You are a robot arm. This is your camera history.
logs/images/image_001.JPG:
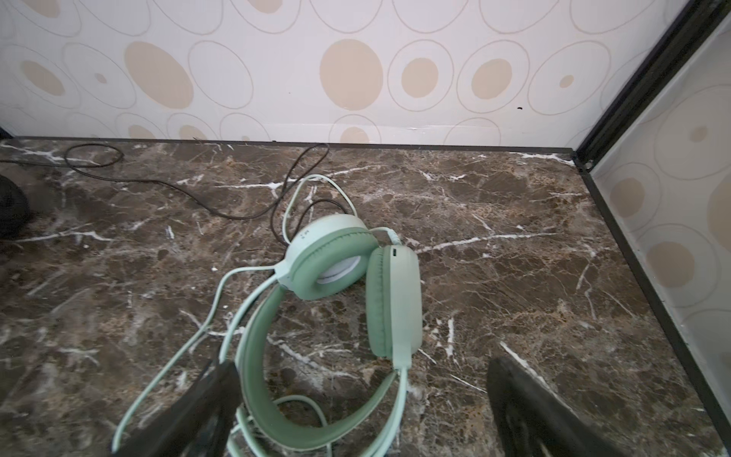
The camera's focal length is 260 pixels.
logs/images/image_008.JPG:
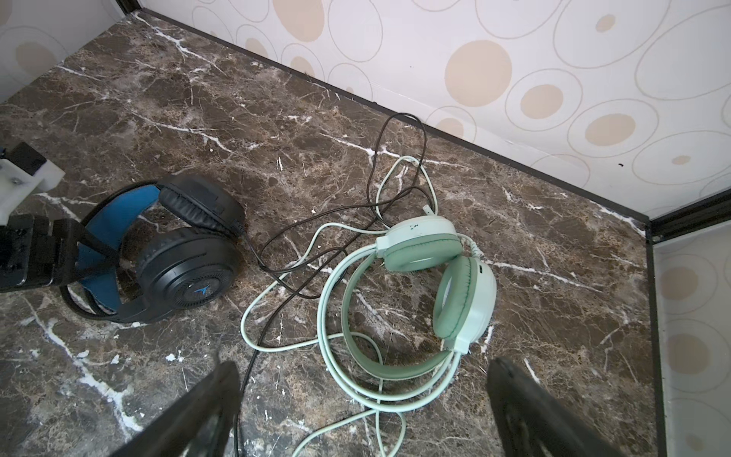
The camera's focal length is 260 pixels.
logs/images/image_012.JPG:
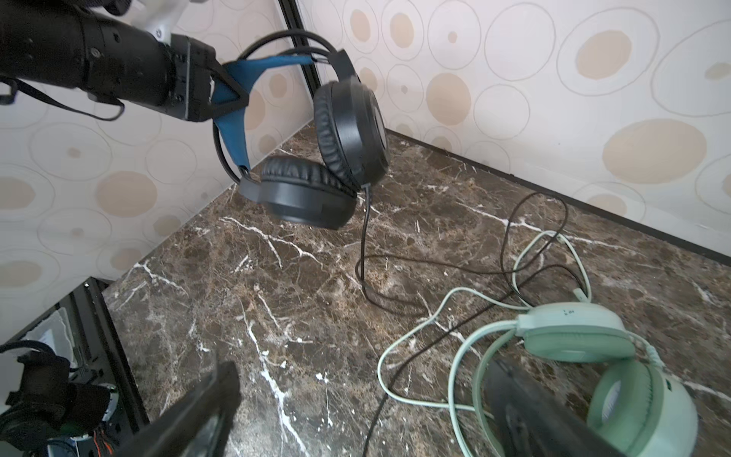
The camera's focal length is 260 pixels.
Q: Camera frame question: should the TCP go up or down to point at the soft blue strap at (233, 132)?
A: up
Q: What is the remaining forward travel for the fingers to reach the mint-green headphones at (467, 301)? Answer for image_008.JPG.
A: approx. 150mm
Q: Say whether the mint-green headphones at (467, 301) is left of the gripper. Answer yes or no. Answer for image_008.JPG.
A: no
